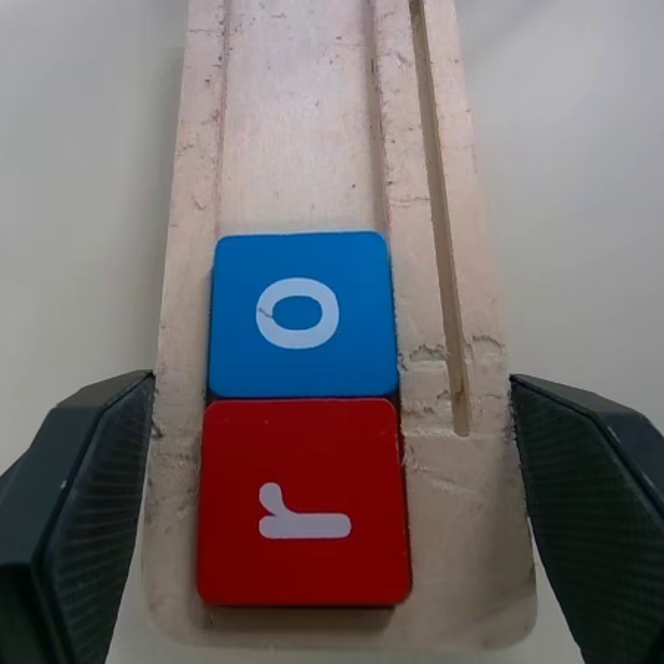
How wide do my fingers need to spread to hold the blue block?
roughly 1.3 in
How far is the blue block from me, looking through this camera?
roughly 4.1 in
